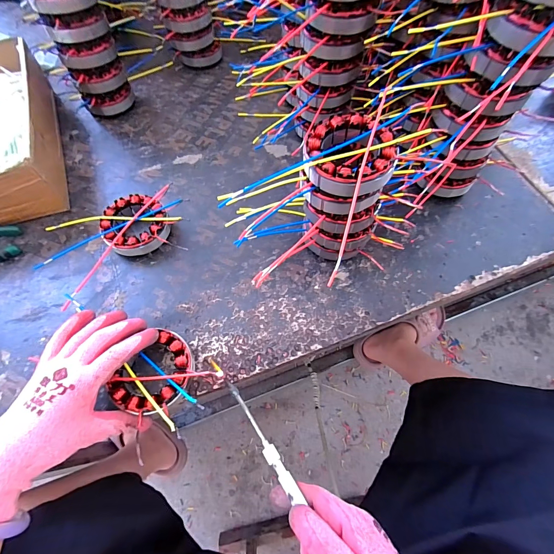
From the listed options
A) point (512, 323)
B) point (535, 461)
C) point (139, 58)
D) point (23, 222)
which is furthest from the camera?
point (512, 323)

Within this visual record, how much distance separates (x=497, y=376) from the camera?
84.9 centimetres

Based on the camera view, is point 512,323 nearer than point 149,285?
No

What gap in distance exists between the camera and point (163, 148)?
0.509 metres

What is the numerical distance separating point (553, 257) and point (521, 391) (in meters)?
0.199

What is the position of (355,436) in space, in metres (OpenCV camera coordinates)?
(0.207, 0.422, 0.806)

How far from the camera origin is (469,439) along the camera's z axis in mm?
450

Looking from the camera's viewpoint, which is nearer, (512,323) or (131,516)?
(131,516)

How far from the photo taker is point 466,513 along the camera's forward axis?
39.2 centimetres

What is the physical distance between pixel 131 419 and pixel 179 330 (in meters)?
0.104

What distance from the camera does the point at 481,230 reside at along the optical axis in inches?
16.91

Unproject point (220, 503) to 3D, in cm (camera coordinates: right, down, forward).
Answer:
(-13.9, 56.0, 75.4)

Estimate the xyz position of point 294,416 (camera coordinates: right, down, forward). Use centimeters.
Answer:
(4.9, 38.0, 82.9)

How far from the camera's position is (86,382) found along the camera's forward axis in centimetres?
27.0

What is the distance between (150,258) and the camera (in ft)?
1.356

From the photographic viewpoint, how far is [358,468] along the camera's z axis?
2.537 feet

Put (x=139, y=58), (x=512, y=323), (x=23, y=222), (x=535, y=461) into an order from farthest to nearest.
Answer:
(x=512, y=323) > (x=139, y=58) > (x=23, y=222) > (x=535, y=461)

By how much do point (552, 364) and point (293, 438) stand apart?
761 millimetres

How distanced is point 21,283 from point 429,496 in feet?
2.058

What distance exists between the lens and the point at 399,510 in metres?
0.428

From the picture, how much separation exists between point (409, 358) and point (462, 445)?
0.176 metres

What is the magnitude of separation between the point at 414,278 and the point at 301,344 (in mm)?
174

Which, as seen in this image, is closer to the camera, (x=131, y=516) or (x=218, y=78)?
(x=131, y=516)
